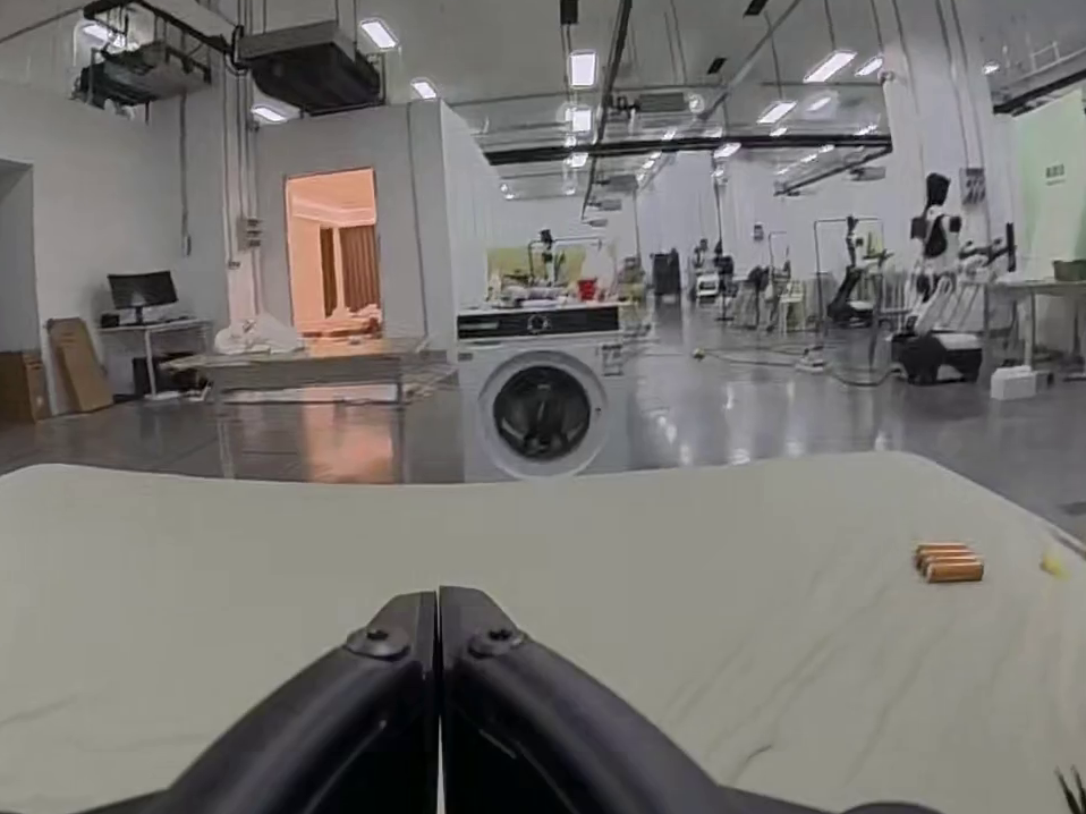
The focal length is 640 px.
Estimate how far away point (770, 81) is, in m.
8.119
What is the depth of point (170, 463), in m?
3.703
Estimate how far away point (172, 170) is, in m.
7.063
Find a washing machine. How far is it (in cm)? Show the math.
Location: (541, 367)
Edges: (463, 395), (626, 386)
Apparent size = sqrt((626 - 463)^2 + (395 - 386)^2) = 163 px
Real size: about 58.9 cm
Depth = focal length * real size / apparent size = 640 * 58.9 / 163 = 231.3 cm
